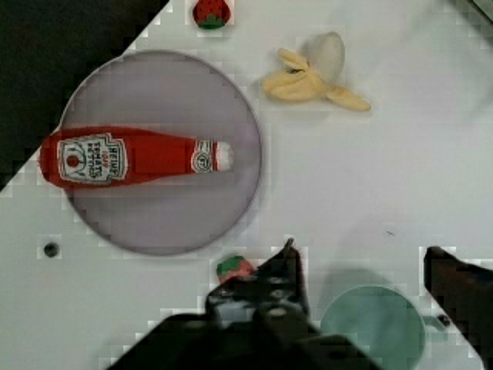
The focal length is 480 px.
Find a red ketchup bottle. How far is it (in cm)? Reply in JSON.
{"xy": [124, 158], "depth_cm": 52.7}
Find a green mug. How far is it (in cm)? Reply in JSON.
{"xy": [375, 324], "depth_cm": 59.2}
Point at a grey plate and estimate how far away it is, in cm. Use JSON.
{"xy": [162, 215], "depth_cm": 58.8}
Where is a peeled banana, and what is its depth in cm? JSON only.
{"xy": [316, 76], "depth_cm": 57.8}
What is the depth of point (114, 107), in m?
0.585
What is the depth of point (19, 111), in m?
1.382
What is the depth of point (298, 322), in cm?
10.4
